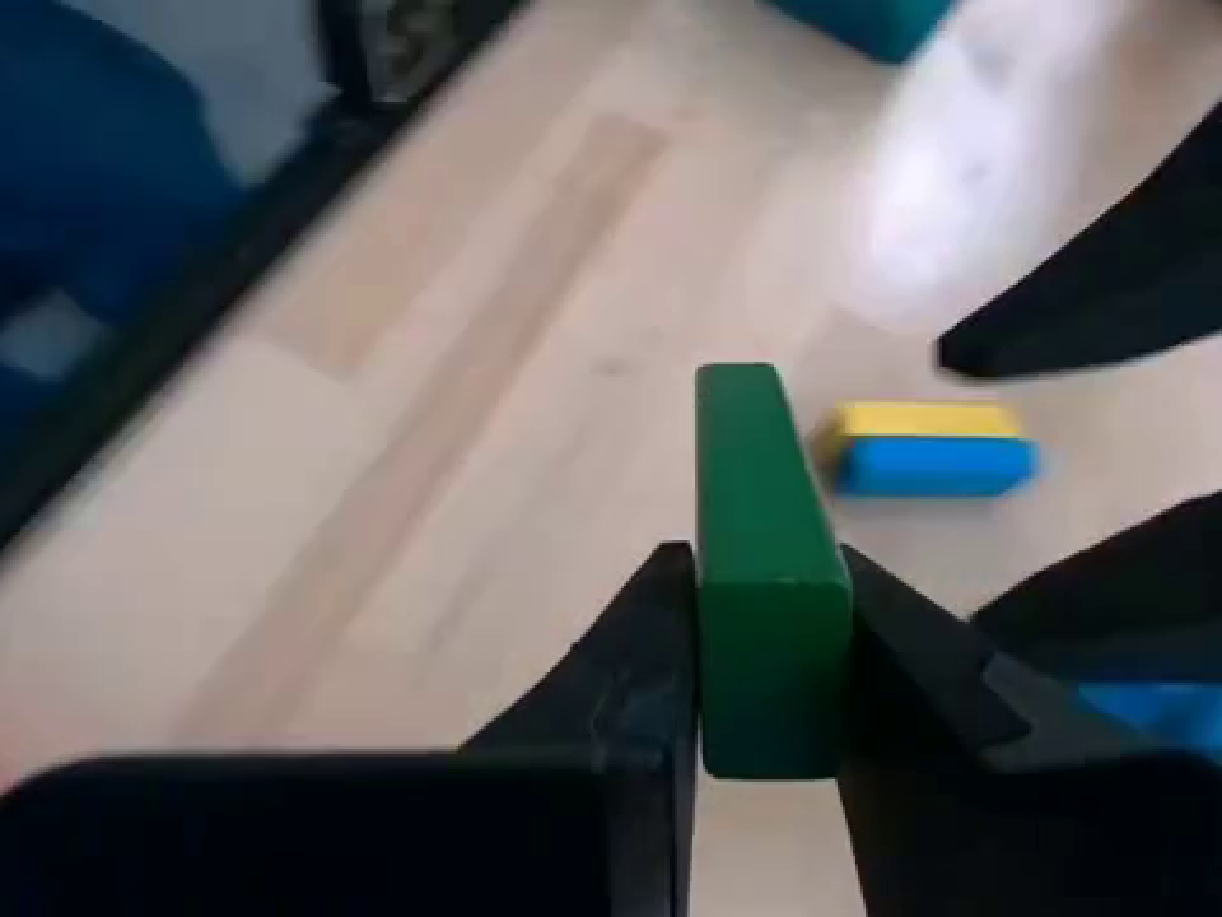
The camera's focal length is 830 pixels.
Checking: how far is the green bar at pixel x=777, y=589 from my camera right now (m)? I'd estimate 0.080 m.
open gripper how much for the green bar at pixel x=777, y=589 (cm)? Just about 1.5 cm.
